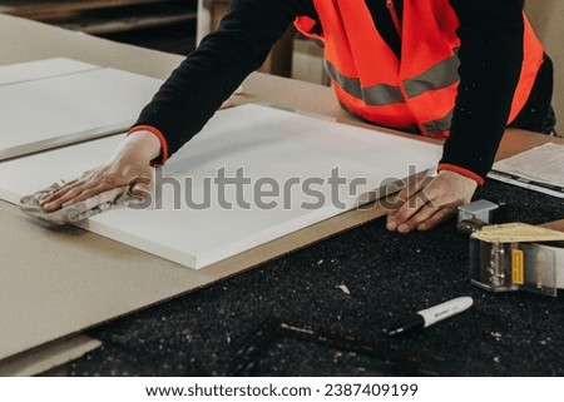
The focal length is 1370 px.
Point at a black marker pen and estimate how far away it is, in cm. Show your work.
Pixel: (430, 316)
Endpoints: (387, 332), (471, 299)
Size in the image = √((471 − 387)² + (332 − 299)²) = 90 px
True size ≈ 12.5 cm
Depth = focal length × true size ÷ size in the image = 1370 × 12.5 ÷ 90 = 190.3 cm
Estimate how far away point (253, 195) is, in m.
2.253
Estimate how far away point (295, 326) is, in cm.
186.9
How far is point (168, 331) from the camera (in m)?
1.862
